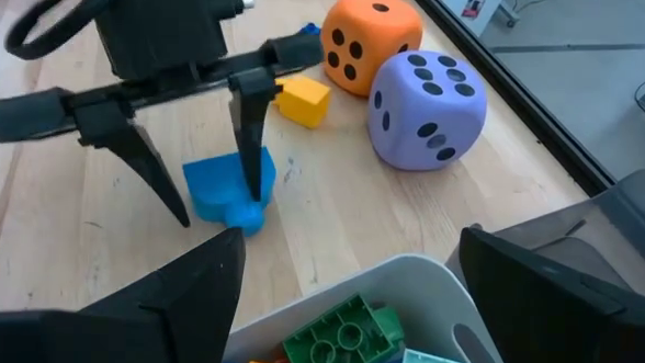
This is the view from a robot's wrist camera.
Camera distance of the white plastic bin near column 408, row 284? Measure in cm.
19.5 cm.
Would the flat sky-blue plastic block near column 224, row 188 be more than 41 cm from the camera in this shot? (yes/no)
No.
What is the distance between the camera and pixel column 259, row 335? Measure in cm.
16.1 cm.
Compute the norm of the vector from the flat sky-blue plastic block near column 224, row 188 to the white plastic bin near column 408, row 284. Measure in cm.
13.7 cm.
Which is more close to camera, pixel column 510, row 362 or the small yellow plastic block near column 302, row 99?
Pixel column 510, row 362.
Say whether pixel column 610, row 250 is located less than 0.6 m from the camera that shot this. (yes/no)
Yes.
